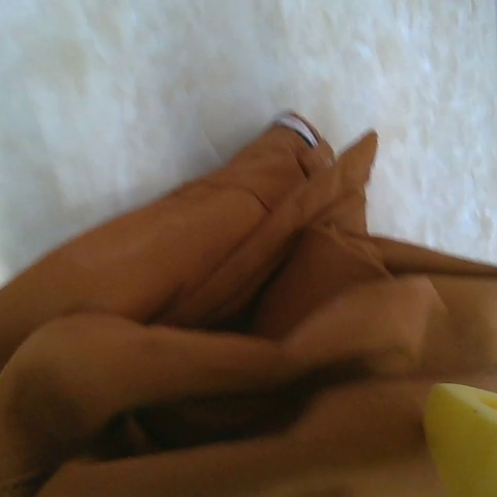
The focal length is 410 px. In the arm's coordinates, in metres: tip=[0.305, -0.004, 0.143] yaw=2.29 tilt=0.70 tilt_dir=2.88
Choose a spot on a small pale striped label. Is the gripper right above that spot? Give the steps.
Small pale striped label: pixel (299, 126)
Going straight down, the gripper lands at: (188, 378)
Error right in the image ≈ 0.143 m
Error up in the image ≈ 0.101 m
Image right, in the arm's axes = (cos(yaw), sin(yaw)) = (cos(2.29), sin(2.29)) = (-0.659, 0.752)
Image up, in the arm's axes = (-sin(yaw), cos(yaw)) = (-0.752, -0.659)
Move = error right · image right + error up · image up = 0.143 · (-0.659, 0.752) + 0.101 · (-0.752, -0.659) = (-0.170, 0.041) m
New position = tip + move = (0.305, -0.004) + (-0.170, 0.041) = (0.135, 0.037) m
Length of the move = √((-0.170)² + 0.041²) = 0.175 m
Lined up (within 0.02 m)? 0.175 ≥ 0.02, so no
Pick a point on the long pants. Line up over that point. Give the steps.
Long pants: pixel (237, 311)
Going straight down, the gripper lands at: (188, 378)
Error right in the image ≈ 0.069 m
Error up in the image ≈ -0.005 m (measured in the arm's xy plane; from this camera angle, the point appears above the landing spot)
Image right, in the arm's axes = (cos(yaw), sin(yaw)) = (cos(2.29), sin(2.29)) = (-0.659, 0.752)
Image up, in the arm's axes = (-sin(yaw), cos(yaw)) = (-0.752, -0.659)
Move = error right · image right + error up · image up = 0.069 · (-0.659, 0.752) + (-0.005) · (-0.752, -0.659) = (-0.042, 0.055) m
New position = tip + move = (0.305, -0.004) + (-0.042, 0.055) = (0.263, 0.051) m
Length of the move = √((-0.042)² + 0.055²) = 0.069 m
Lined up before the move (within 0.02 m)? 0.069 ≥ 0.02, so no
